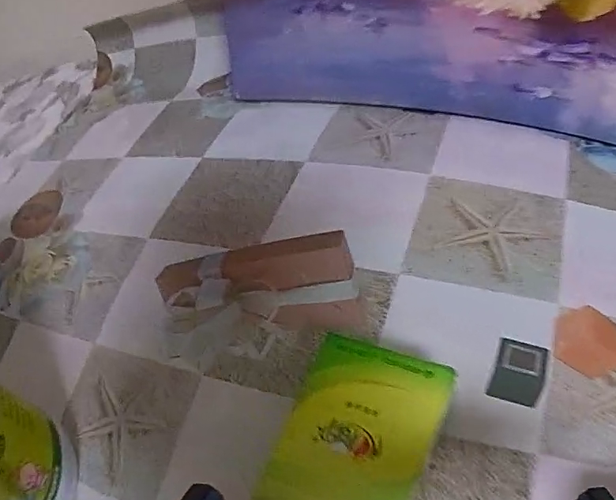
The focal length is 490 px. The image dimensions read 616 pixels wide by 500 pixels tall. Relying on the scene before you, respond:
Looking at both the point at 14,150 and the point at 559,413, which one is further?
the point at 14,150

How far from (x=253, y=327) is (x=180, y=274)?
0.176 feet

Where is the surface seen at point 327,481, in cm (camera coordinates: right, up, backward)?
(0.4, -7.0, -13.5)

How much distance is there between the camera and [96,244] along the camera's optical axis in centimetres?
26.5

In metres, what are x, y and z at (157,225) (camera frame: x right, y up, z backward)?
(-0.083, 0.016, -0.261)

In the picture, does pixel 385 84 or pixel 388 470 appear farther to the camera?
pixel 385 84

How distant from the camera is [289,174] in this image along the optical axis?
260 mm

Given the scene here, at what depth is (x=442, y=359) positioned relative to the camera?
0.176m

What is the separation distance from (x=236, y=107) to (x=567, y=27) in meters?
0.208

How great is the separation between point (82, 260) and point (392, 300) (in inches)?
7.02

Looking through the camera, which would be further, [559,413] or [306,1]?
[306,1]

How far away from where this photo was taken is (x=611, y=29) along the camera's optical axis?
0.197m

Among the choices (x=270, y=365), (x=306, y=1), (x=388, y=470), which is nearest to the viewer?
(x=388, y=470)

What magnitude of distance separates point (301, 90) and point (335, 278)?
0.471 ft

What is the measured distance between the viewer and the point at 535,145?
239 millimetres

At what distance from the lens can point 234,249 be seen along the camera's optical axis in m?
0.235

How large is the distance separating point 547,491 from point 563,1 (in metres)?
0.230

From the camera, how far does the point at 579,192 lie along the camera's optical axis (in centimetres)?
21.4

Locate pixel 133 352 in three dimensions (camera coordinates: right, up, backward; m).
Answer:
(-0.082, -0.043, -0.212)

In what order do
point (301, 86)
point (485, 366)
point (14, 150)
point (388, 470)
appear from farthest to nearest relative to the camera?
1. point (14, 150)
2. point (301, 86)
3. point (485, 366)
4. point (388, 470)

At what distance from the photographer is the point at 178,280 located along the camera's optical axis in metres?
0.232

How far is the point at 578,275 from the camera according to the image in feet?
0.607

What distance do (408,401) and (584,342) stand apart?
80mm
